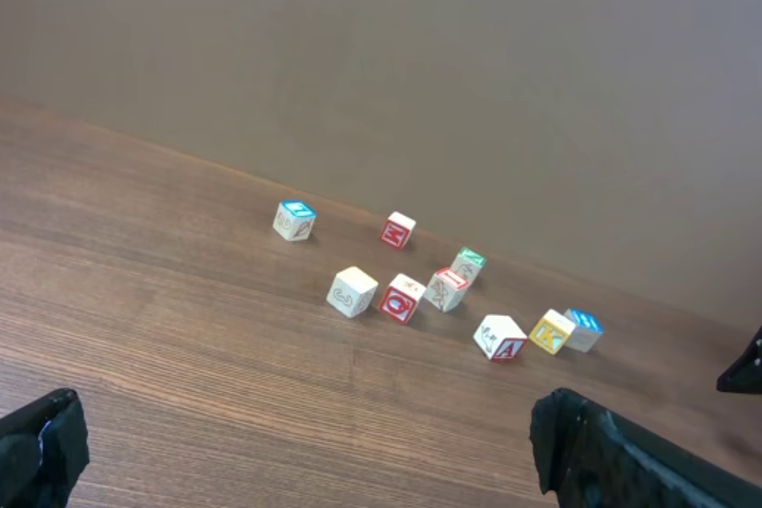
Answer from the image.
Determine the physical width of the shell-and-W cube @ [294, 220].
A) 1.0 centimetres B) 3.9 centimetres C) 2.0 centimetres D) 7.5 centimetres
B
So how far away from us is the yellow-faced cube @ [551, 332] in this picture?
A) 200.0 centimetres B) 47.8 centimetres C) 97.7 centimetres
B
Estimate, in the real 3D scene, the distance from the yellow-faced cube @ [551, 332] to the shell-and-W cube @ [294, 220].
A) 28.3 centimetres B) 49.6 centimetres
A
